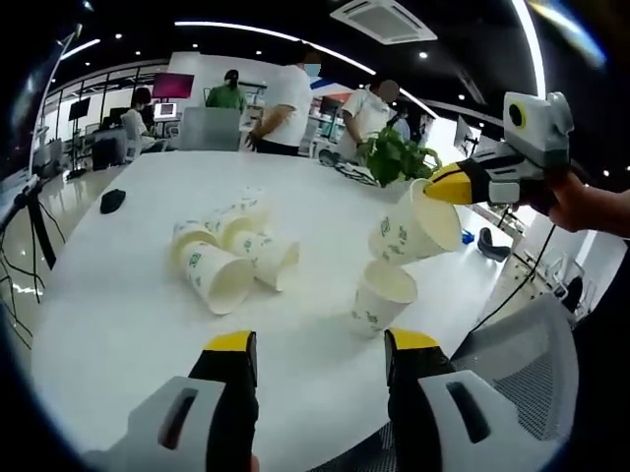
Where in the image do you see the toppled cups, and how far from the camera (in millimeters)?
(229, 259), 215 millimeters

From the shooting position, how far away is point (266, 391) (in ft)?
0.53

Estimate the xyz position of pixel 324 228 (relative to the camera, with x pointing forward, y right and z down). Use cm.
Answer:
(48.4, 0.7, -1.8)

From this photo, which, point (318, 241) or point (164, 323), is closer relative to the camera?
point (164, 323)

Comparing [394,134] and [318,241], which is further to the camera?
[394,134]

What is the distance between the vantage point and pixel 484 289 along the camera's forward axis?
1.388 feet

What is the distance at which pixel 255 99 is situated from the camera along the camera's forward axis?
345.7 centimetres

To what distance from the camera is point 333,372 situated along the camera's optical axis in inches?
7.89

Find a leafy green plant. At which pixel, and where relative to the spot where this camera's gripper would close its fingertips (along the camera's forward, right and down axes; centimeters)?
(394,156), offset (63.6, 29.7, -37.1)

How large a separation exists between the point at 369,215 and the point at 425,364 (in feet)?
1.92

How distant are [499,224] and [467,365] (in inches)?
117.15

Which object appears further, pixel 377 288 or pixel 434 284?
pixel 434 284

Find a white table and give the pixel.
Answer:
(127, 325)

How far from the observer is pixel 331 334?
9.70 inches

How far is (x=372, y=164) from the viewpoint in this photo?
0.86 meters

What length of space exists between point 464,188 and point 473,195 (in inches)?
0.49

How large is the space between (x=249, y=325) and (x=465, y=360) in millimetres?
333

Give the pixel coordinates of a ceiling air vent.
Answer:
[381,19]

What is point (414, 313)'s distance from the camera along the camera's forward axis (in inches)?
12.22

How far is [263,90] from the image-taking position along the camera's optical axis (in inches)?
135.65

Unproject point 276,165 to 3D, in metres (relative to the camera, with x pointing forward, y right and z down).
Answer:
(0.871, -0.201, -0.313)
